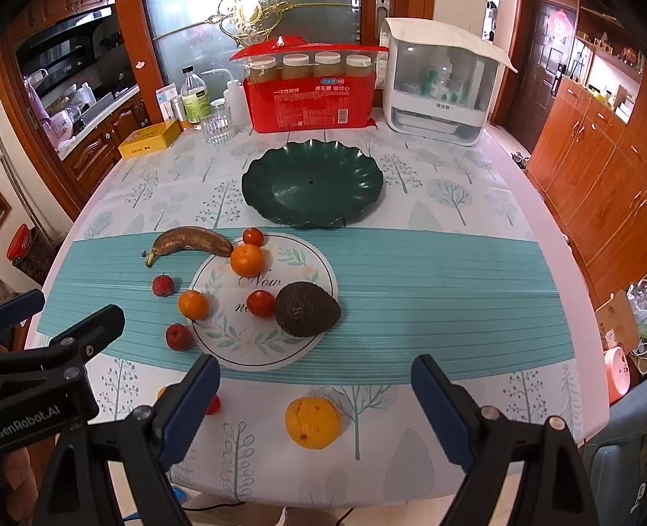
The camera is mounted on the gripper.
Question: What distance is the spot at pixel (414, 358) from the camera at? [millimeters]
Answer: Depth: 287 mm.

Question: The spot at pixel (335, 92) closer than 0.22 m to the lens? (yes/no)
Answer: no

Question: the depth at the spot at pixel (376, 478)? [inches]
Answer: About 8.2 in from the camera.

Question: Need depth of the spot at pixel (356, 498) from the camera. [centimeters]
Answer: The camera is 19.5 cm from the spot at pixel (356, 498).

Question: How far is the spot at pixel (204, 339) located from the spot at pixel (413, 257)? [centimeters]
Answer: Estimated: 30.5 cm.

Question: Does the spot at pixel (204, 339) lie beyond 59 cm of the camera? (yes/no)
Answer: no

